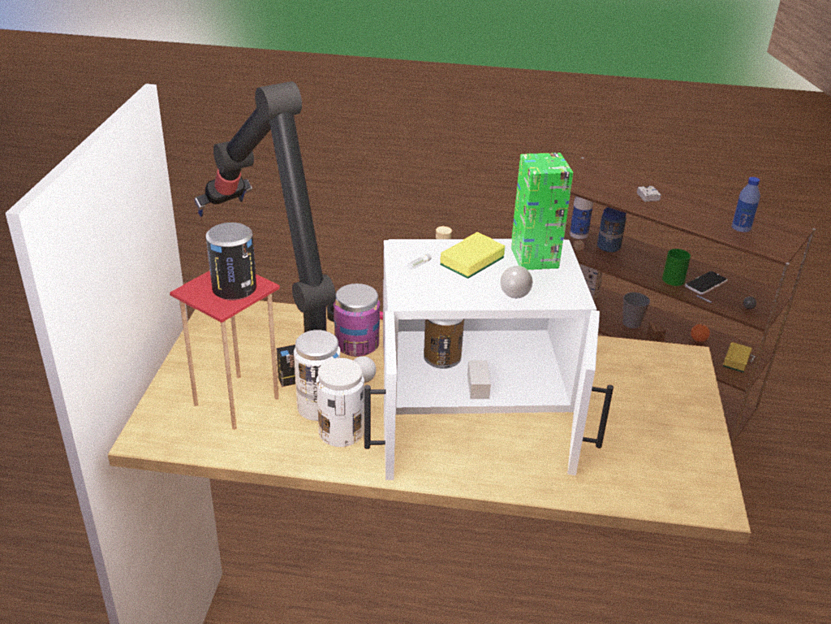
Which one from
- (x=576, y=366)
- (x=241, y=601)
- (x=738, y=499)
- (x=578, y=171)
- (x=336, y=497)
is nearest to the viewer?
(x=738, y=499)

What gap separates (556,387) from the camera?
169.0cm

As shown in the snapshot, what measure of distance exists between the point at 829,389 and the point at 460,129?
2.57 metres

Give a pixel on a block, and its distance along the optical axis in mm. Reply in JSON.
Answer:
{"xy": [479, 379], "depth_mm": 1644}

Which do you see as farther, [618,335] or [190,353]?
[618,335]

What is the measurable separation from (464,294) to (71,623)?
1506 millimetres

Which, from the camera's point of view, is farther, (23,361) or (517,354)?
(23,361)

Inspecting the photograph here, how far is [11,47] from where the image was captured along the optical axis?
235.14 inches

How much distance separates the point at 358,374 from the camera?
150.7cm

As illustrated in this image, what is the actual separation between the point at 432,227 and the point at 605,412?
2733 millimetres

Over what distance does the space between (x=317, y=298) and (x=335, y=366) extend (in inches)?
7.48

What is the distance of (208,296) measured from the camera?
1495 millimetres

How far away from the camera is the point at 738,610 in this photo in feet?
7.99

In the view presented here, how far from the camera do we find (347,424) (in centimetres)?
153.1

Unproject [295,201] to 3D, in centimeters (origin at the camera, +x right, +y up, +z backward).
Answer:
(-21.4, 19.8, -161.0)

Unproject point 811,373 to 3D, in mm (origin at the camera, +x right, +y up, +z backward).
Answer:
(1460, -226, -3317)

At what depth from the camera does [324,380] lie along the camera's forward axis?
1491 millimetres

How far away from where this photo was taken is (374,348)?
1.78 meters

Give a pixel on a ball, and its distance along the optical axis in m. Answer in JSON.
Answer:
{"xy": [516, 282], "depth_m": 1.514}
